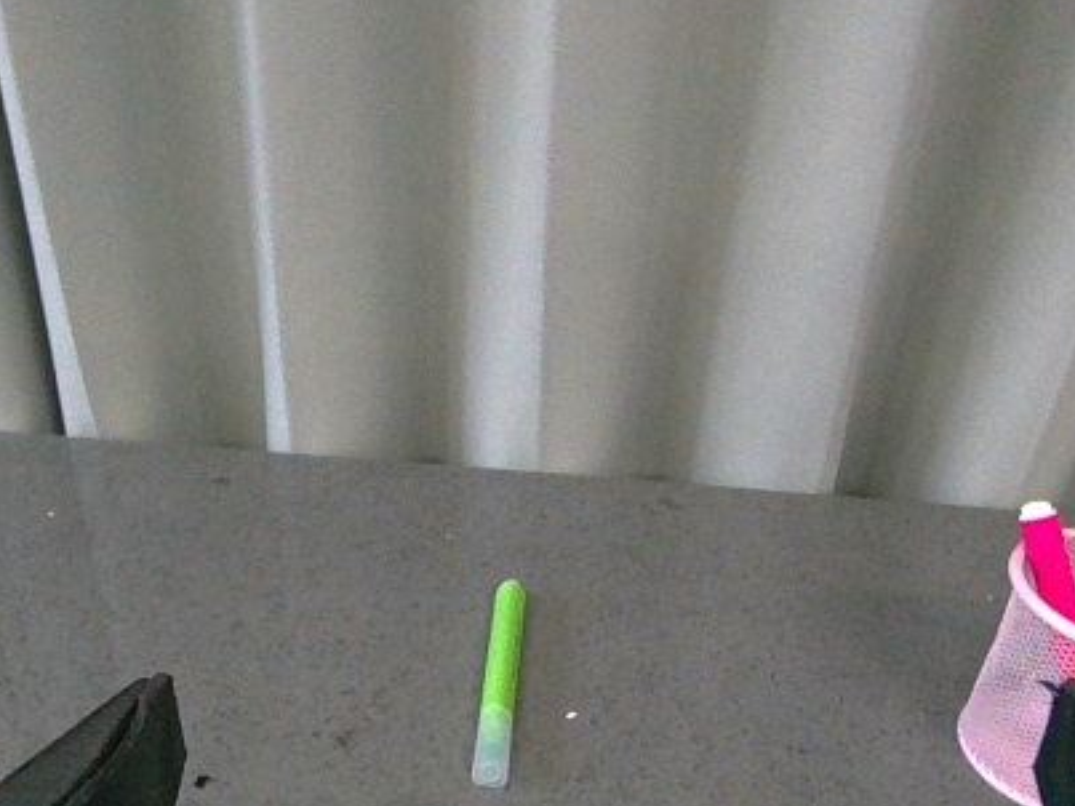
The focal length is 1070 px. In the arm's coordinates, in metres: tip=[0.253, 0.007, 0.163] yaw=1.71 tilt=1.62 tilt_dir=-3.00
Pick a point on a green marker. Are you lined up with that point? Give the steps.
Green marker: pixel (500, 684)
Where the gripper would land if lowered vertically: below the image
Error right in the image ≈ -0.005 m
Error up in the image ≈ 0.321 m
Image right, in the arm's axes = (cos(yaw), sin(yaw)) = (cos(1.71), sin(1.71)) = (-0.139, 0.990)
Image up, in the arm's axes = (-sin(yaw), cos(yaw)) = (-0.990, -0.139)
Move = error right × image right + error up × image up = -0.005 × (-0.139, 0.990) + 0.321 × (-0.990, -0.139) = (-0.317, -0.050) m
Target = tip + move = (0.253, 0.007) + (-0.317, -0.050) = (-0.064, -0.043) m
Distance to move = √((-0.317)² + (-0.050)²) = 0.321 m
Lined up (within 0.02 m)? 0.321 ≥ 0.02, so no
